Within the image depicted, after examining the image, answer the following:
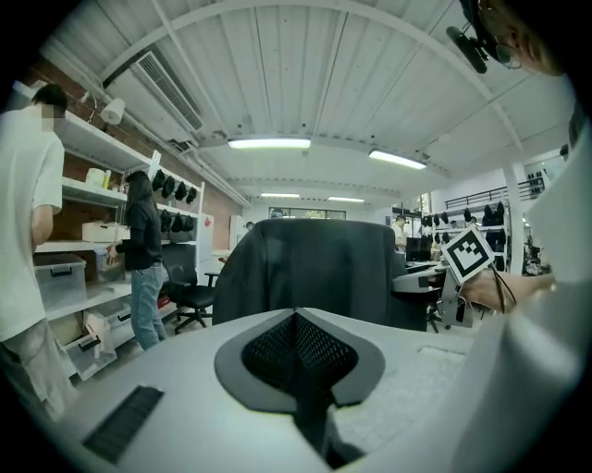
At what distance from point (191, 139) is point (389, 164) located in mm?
4013

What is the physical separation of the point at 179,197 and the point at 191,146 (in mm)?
1070

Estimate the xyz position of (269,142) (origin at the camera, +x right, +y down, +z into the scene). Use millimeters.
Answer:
(-383, -1414, 1836)

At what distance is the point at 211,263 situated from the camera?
2518 mm

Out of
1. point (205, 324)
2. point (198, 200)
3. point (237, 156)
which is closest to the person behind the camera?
point (205, 324)

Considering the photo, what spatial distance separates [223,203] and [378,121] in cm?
444.7

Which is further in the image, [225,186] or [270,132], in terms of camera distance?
[225,186]

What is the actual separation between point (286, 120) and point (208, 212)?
2885mm

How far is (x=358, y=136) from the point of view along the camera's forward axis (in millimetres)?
2005

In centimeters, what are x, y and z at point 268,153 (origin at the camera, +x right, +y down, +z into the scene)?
(-57.8, -181.7, 274.6)

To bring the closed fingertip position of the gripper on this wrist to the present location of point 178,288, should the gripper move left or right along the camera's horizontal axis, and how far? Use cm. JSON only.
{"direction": "left", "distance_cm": 117.4}

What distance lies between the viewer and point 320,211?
4.78 meters

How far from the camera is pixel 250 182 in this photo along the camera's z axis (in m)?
4.12

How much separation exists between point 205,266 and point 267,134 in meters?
2.65

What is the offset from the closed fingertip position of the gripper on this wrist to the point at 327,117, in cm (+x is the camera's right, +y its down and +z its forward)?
(47.9, -184.8, 158.0)

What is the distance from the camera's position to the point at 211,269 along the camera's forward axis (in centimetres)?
250.5

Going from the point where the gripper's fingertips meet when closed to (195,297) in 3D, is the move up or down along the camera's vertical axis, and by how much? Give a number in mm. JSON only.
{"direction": "down", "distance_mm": 616}

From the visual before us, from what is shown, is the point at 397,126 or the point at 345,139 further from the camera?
the point at 345,139

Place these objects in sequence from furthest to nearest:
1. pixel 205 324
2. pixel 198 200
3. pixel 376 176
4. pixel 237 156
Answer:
pixel 376 176 > pixel 237 156 > pixel 198 200 > pixel 205 324

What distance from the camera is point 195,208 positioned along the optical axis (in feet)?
6.60

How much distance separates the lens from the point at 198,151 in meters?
2.15

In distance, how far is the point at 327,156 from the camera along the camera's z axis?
9.022ft

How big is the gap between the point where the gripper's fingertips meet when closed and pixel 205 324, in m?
2.05

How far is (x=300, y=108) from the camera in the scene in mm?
1550

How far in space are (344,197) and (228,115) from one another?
4.18 meters

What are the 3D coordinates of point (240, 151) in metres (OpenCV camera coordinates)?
(-1.194, -1.847, 2.632)
